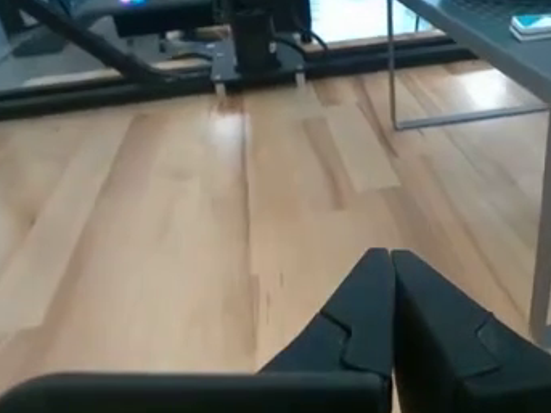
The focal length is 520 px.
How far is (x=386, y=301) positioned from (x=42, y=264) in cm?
40.1

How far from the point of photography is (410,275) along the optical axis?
89 millimetres

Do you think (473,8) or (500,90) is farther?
(500,90)

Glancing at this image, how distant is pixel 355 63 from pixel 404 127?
0.202 metres

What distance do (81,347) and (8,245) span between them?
0.526 feet

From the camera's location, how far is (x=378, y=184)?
455 millimetres

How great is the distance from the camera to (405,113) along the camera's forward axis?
1.905 ft

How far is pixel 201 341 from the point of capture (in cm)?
33.1

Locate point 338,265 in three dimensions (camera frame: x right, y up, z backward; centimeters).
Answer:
(4.6, -4.2, -37.0)

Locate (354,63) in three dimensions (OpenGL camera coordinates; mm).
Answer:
(111, 200, -710)

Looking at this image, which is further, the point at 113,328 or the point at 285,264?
the point at 285,264

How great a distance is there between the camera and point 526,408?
0.136 ft

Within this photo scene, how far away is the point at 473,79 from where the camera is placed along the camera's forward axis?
0.643 meters

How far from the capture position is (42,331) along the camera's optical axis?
0.363 metres

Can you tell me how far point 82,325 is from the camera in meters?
0.362

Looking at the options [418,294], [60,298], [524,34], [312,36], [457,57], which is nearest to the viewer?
[418,294]

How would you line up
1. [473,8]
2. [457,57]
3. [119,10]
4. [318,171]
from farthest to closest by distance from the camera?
[119,10] → [457,57] → [318,171] → [473,8]

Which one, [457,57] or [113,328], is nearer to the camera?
[113,328]

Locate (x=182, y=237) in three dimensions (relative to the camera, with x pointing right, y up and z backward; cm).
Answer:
(-7.2, -2.4, -43.2)

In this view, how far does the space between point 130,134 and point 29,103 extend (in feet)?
0.608

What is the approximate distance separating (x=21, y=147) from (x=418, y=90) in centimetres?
47.5

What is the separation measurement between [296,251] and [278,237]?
0.083 ft

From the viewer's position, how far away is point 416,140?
0.518 m
